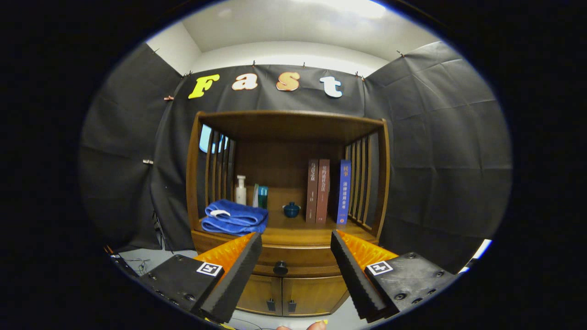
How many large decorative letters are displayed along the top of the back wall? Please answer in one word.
Four

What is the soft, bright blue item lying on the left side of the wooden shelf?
It is a folded blue towel.

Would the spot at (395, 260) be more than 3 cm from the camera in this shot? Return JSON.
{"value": true}

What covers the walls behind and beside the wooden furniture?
The walls are covered with black fabric or sheeting.

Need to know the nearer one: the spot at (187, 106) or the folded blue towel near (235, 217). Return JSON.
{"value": "folded blue towel near (235, 217)"}

